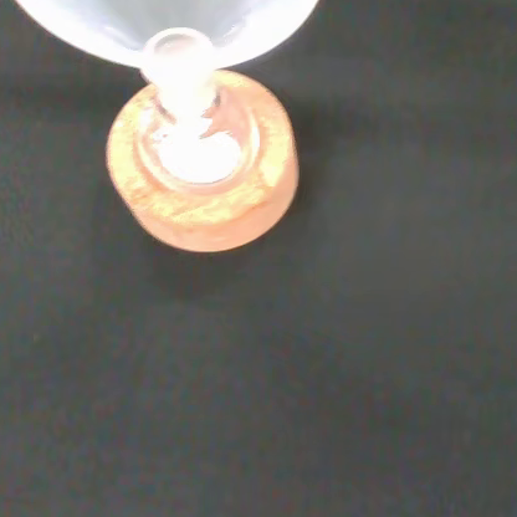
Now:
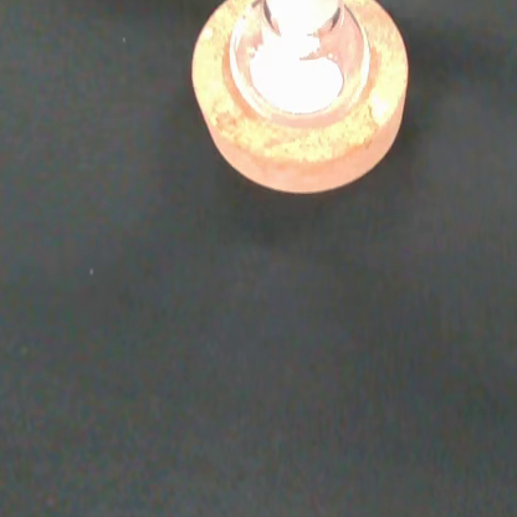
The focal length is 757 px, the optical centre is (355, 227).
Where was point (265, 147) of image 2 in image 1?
[173, 214]
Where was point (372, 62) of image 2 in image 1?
[261, 135]
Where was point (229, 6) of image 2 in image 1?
[136, 101]
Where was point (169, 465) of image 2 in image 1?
[110, 501]
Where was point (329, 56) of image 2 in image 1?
[226, 132]
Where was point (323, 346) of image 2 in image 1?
[241, 381]
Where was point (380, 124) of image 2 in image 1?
[272, 186]
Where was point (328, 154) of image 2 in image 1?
[228, 215]
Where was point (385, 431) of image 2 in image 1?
[299, 450]
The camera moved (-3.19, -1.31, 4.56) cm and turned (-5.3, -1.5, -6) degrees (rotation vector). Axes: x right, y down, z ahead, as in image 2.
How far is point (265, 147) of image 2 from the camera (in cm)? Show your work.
Same point in image 1: (173, 214)
Lens distortion: small
Corrected for the turn = (173, 214) rotated by (5.3, 1.5, 6) degrees = (199, 126)
Parallax in x = 199 - 265 = -66 px
Pixels from centre = 199 - 355 = -156 px
Depth = (focal length * move right - pixels from centre * move ahead) / parallax = (757 * (-3.19) - (-156) * 4.56) / (-66) = (-2414.83 - (-711.36)) / (-66) = -1703.47 / (-66) = 25.8 cm
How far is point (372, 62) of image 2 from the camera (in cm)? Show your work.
Same point in image 1: (261, 135)
Lens distortion: small
Corrected for the turn = (261, 135) rotated by (5.3, 1.5, 6) degrees = (294, 55)
Parallax in x = 294 - 372 = -78 px
Pixels from centre = 294 - 355 = -61 px
Depth = (focal length * move right - pixels from centre * move ahead) / parallax = (757 * (-3.19) - (-61) * 4.56) / (-78) = (-2414.83 - (-278.16)) / (-78) = -2136.67 / (-78) = 27.4 cm
